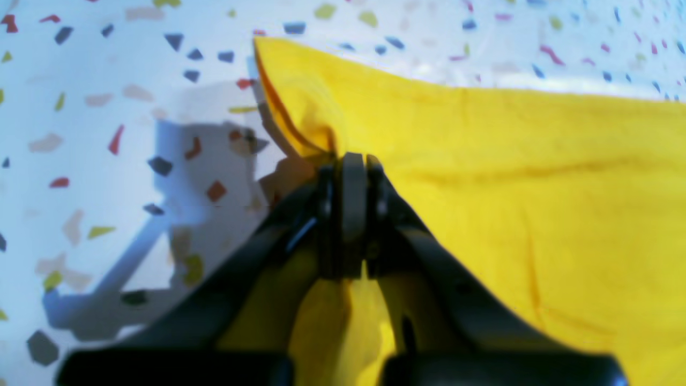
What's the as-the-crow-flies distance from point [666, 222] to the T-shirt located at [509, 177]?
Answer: 10.8 centimetres.
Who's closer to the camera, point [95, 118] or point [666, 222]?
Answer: Point [95, 118].
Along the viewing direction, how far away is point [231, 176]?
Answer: 13.6 centimetres.
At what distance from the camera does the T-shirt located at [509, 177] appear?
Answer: 15.7 centimetres.
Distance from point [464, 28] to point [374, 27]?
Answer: 6.1 centimetres.
